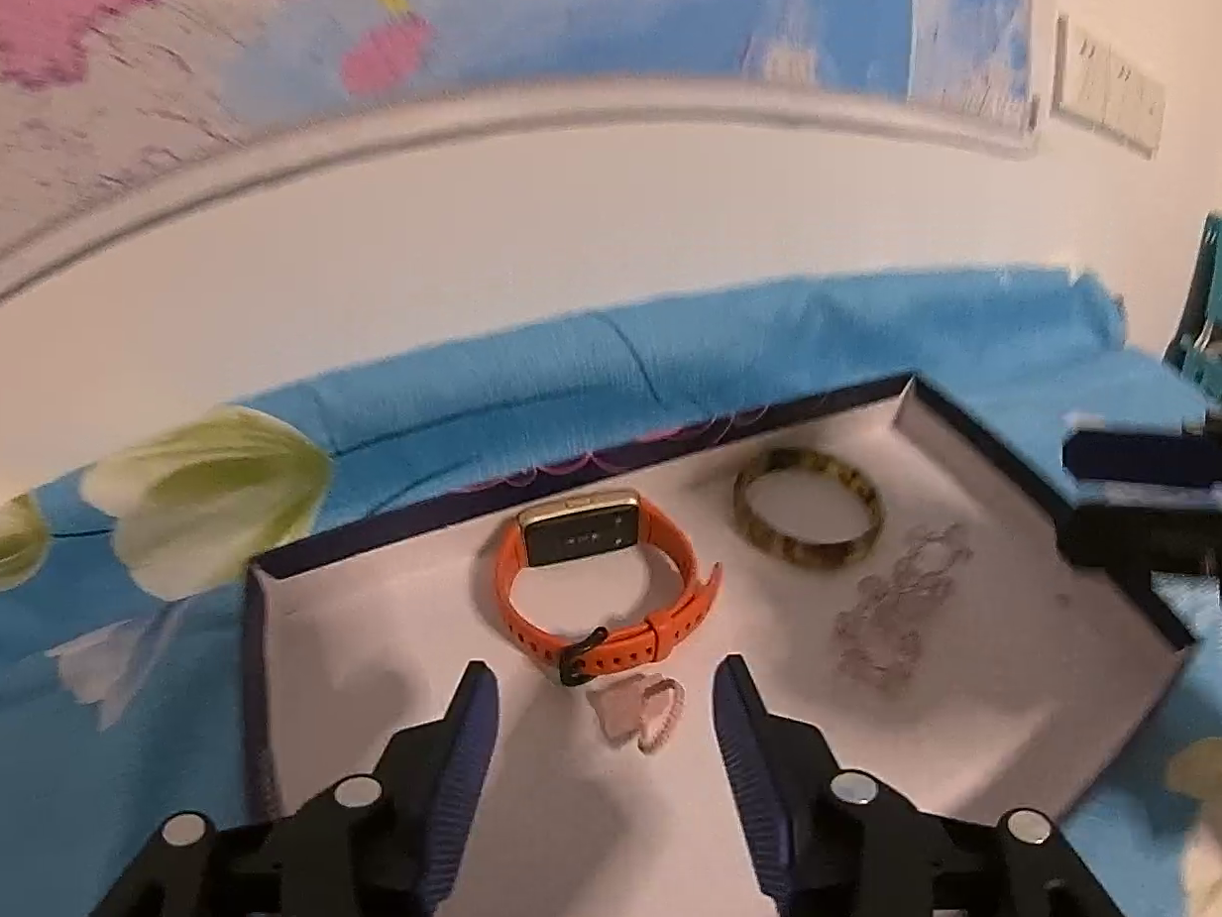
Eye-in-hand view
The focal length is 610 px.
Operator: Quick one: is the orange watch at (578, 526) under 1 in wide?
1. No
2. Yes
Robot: 1. No
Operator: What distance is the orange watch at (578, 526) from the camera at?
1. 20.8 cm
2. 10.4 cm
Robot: 1. 20.8 cm
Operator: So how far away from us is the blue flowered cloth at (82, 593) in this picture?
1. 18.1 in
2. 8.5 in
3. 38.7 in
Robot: 2. 8.5 in
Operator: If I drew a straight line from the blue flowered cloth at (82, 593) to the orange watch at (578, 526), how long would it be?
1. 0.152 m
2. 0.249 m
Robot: 2. 0.249 m
